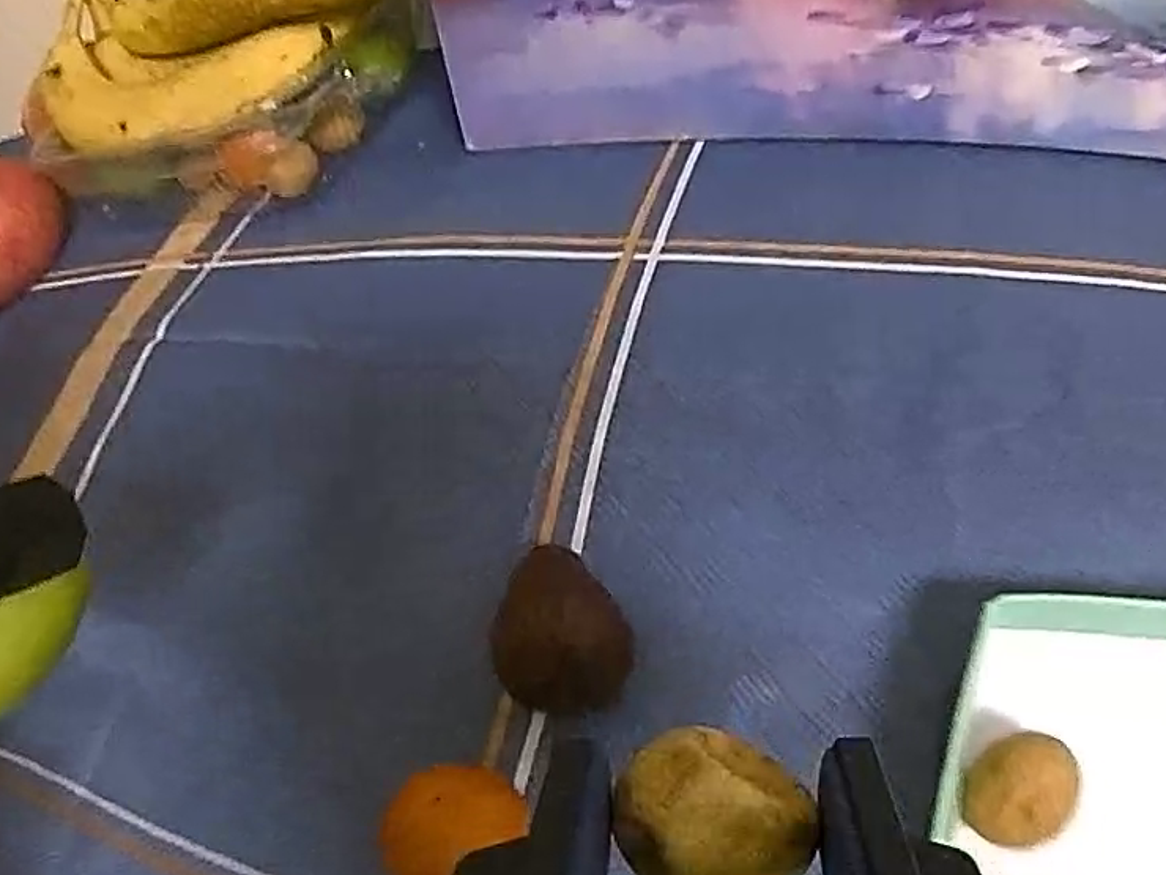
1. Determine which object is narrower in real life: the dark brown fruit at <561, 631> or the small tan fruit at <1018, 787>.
the small tan fruit
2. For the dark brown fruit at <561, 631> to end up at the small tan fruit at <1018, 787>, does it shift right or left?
right
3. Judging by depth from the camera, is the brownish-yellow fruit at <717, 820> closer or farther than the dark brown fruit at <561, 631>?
closer
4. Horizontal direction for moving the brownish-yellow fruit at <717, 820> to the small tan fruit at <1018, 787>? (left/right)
right
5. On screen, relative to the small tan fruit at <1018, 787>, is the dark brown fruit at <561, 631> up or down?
up
